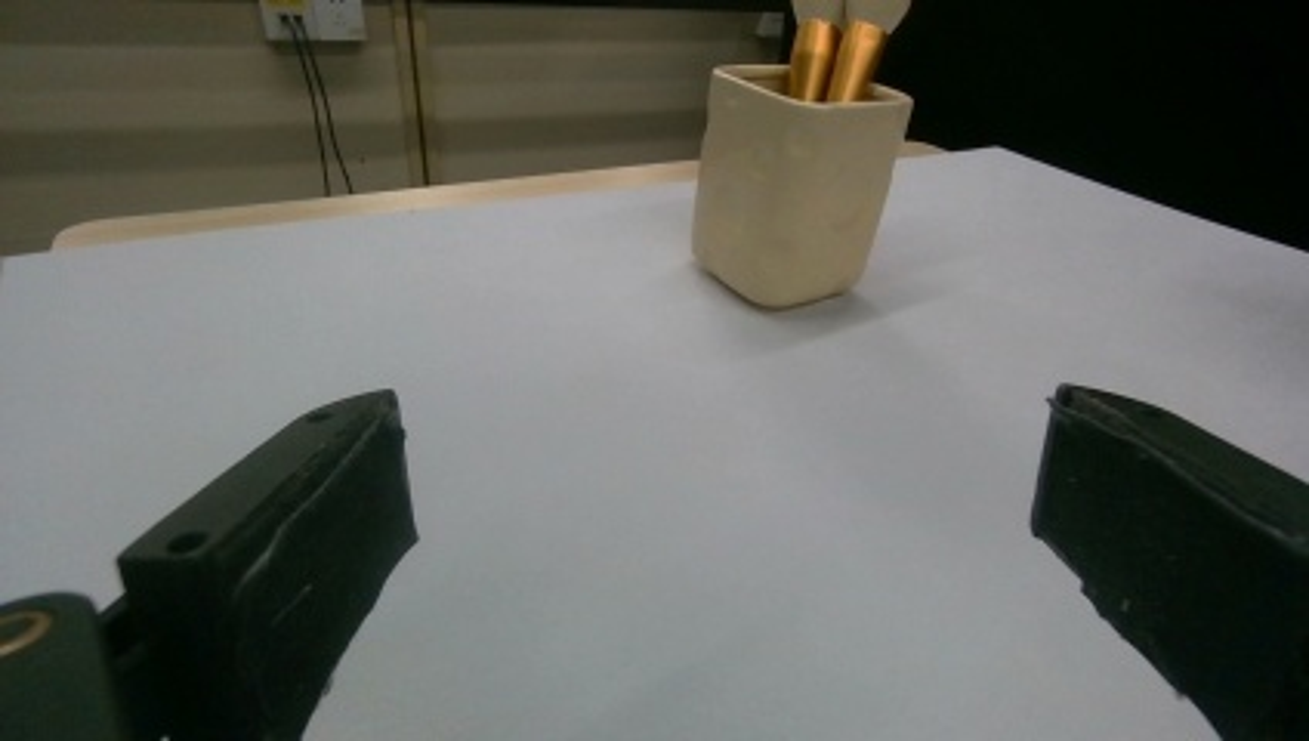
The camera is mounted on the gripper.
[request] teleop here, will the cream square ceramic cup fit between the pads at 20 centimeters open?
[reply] yes
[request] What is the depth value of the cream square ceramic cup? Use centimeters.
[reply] 30.8 centimeters
